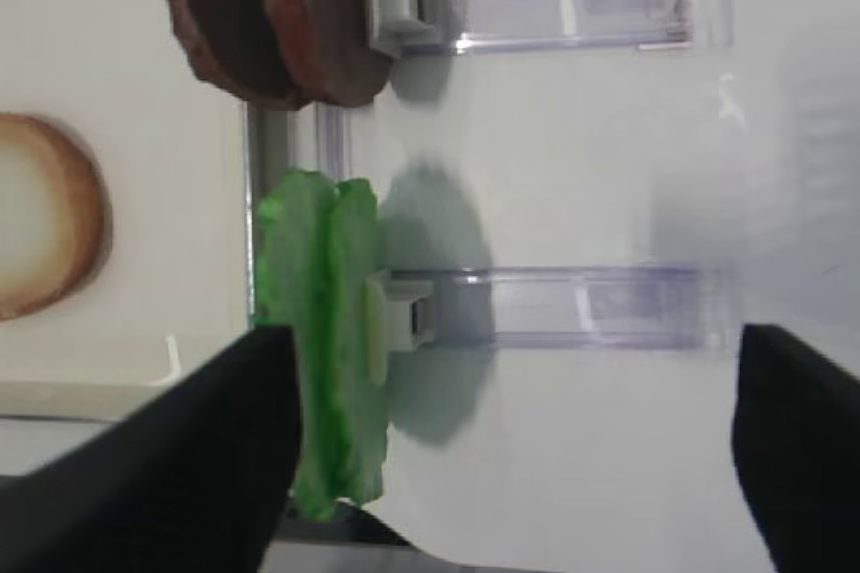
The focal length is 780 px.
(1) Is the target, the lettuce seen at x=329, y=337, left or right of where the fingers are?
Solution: left
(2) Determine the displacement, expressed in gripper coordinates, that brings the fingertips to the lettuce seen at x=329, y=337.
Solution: 0.058 meters left, 0.059 meters down, 0.111 meters forward
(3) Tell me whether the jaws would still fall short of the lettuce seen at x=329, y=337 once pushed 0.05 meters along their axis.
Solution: yes
